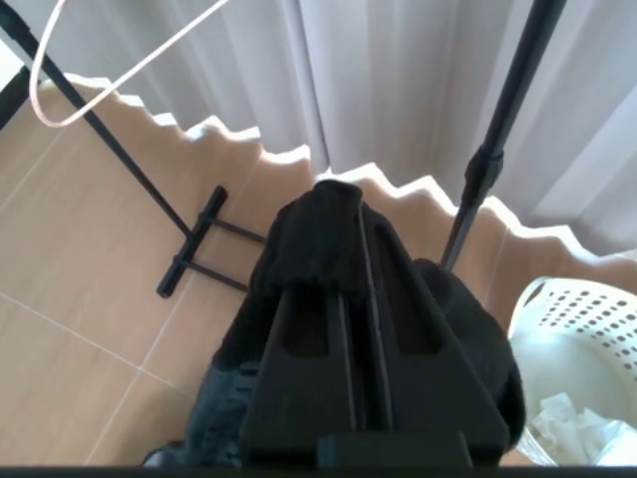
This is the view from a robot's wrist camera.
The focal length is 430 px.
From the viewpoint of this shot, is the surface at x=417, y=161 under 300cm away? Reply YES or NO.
YES
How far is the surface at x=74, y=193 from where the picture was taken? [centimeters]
155.5cm or so.
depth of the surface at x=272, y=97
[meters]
Approximately 1.219m.
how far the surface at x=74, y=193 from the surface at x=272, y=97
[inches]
33.9in
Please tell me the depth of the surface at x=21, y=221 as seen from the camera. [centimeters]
152.6cm from the camera.
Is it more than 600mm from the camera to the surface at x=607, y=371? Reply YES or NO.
YES
